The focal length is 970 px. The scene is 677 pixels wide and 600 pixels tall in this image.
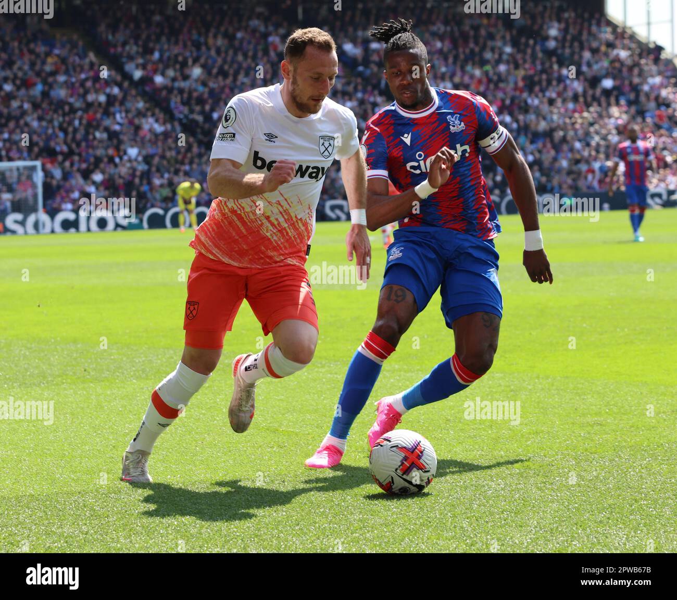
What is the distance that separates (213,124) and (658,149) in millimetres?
20048

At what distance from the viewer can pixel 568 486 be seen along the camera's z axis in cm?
471

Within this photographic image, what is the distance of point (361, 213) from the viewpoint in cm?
546

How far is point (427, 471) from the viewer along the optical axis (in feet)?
15.5

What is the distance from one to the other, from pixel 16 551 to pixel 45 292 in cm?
1148

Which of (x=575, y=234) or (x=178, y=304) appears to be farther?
(x=575, y=234)

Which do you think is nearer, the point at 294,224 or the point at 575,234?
the point at 294,224

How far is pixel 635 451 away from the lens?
5.37m

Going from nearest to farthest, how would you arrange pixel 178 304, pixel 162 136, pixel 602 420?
pixel 602 420 < pixel 178 304 < pixel 162 136

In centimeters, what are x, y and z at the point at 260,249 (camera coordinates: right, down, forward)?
(-42, -27, 516)

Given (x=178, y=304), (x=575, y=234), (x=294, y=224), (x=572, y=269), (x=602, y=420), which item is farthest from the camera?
(x=575, y=234)

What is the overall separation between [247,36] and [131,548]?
4119 centimetres

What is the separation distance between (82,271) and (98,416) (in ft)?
40.3

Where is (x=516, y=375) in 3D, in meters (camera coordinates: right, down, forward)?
(1.45, 0.61, 7.85)

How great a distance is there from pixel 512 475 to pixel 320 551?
1529 mm

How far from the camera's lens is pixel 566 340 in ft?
31.1

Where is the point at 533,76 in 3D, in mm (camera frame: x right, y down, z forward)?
(9067, -10374, 45000)

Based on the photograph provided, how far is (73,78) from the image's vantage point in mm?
37406

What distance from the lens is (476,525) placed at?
4086 millimetres

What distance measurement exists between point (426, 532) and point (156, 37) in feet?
131

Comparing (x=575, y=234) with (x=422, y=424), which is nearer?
(x=422, y=424)

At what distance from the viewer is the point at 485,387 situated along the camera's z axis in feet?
24.2

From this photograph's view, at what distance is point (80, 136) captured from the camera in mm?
35531
